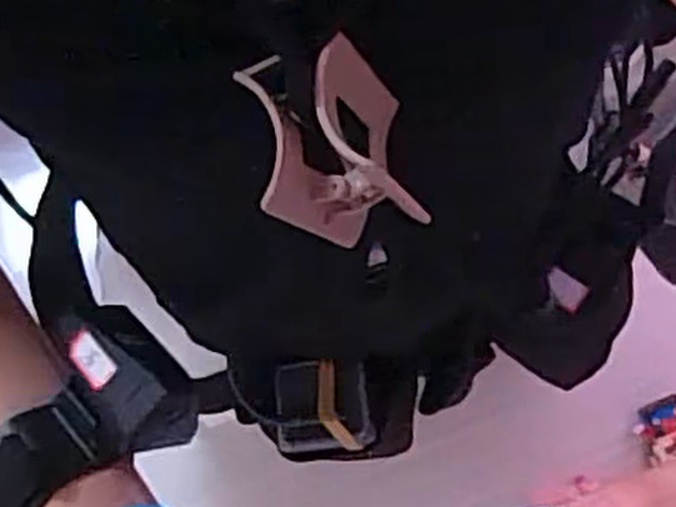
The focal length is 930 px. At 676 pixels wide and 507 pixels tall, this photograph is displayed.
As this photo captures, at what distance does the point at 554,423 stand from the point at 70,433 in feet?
1.270

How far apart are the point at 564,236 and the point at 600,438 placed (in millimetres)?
211

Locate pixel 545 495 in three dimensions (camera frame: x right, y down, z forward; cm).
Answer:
(13.7, 15.7, 64.3)

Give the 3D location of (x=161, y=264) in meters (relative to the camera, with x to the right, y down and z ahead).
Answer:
(-0.090, 0.004, 0.475)

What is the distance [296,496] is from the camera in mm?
648

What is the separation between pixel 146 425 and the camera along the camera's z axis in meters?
0.350

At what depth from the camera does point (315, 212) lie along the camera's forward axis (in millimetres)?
281

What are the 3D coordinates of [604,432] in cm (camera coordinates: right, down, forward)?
(18.1, 11.9, 65.7)

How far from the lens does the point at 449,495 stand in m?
0.647

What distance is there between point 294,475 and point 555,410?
7.28 inches

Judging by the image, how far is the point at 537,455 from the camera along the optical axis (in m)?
0.654

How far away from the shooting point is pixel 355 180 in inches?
10.83

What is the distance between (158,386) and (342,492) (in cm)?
31.6

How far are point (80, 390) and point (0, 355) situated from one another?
45 millimetres

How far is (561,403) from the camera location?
2.184 feet

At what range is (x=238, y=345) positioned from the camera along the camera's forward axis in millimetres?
494

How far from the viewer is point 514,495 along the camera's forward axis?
2.126 ft
